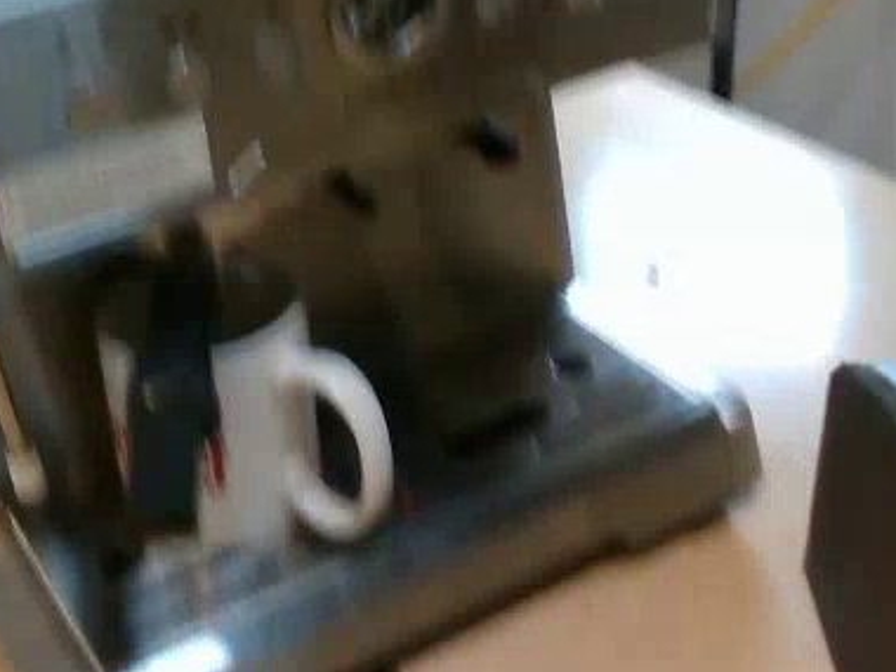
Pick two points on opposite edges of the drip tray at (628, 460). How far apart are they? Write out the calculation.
True span ≈ 29.3 cm
Edges: (60, 652), (730, 402)
Span in pixels = sqrt((730 - 60)^2 + (652 - 402)^2) = 715 px
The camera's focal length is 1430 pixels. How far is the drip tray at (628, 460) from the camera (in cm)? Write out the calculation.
Depth = focal length * true span / span in pixels = 1430 * 29.3 / 715 = 58.6 cm
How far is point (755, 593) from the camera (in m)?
0.591
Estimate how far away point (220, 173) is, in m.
0.449
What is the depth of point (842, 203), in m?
0.866
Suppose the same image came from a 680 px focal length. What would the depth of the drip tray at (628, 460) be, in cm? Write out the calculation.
Depth = focal length * true span / span in pixels = 680 * 29.3 / 715 = 27.9 cm
